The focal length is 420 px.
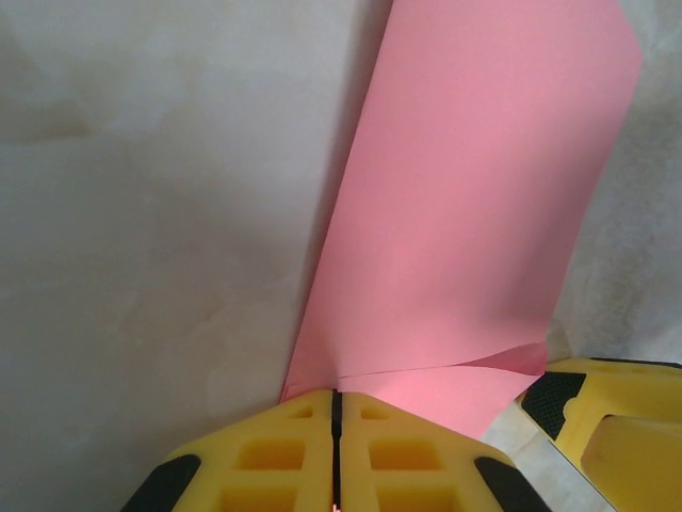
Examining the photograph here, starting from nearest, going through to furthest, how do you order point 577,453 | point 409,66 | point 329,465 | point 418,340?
point 329,465 → point 409,66 → point 418,340 → point 577,453

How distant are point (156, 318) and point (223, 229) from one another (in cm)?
1.8

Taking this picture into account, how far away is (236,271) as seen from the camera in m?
0.075

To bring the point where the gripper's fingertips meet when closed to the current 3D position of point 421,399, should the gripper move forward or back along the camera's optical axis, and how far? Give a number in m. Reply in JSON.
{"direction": "forward", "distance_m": 0.018}

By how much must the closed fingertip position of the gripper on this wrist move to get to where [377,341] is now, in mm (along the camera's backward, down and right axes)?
(-4, -15, 9)

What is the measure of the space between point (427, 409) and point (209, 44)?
3.94 inches

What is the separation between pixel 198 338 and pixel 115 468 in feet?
0.086

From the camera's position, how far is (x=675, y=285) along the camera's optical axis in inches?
7.81

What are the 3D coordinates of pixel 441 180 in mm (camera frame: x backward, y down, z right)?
(-97, -18, 25)

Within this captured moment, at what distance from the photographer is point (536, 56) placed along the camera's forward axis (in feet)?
0.344

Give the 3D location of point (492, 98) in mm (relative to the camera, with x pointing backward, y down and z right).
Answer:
(-100, -39, 38)

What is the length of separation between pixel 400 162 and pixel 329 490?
63 mm

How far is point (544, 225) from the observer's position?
0.125 meters

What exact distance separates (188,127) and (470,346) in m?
0.093

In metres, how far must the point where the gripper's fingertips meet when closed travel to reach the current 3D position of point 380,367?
0.015

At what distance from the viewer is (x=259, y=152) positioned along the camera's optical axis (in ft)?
0.236

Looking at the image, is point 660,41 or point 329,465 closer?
point 329,465

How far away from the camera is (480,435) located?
0.438 ft

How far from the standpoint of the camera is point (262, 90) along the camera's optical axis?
70 millimetres

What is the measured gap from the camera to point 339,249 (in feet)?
0.282

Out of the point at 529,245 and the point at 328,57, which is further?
the point at 529,245

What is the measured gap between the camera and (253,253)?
7.6 centimetres

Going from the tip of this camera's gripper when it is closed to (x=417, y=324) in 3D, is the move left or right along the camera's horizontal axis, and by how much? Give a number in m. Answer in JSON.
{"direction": "right", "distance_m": 0.020}

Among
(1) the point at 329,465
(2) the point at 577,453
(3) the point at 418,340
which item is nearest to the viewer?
(1) the point at 329,465

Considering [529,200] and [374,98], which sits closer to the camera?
[374,98]

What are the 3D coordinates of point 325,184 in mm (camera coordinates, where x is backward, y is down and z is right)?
(-81, -14, -2)
